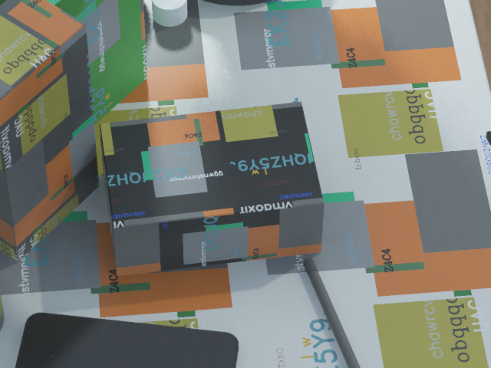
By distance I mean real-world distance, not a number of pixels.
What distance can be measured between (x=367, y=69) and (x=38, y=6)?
1.100 feet

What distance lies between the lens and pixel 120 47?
1547mm

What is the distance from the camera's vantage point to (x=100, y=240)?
150.7 cm

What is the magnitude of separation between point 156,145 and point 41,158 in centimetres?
9.7

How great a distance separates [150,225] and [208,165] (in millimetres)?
69

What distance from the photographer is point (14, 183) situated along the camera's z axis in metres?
1.425

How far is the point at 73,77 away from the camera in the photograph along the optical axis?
1416 mm

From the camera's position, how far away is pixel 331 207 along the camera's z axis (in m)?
1.529

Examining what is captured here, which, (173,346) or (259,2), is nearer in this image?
(173,346)

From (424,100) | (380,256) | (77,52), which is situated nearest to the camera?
(77,52)

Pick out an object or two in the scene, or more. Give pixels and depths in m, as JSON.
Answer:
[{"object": "cylinder", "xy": [169, 11], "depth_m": 1.633}]

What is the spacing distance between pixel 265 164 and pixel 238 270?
0.085 m

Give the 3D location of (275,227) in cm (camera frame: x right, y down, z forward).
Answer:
(2.2, 3.3, 146.6)

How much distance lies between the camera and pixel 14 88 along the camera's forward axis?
1.356 meters

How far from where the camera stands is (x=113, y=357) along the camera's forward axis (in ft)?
4.690

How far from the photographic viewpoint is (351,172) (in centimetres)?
155.1

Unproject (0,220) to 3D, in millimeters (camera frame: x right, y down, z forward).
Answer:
(-185, 28, 1463)

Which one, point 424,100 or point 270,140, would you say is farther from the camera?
point 424,100
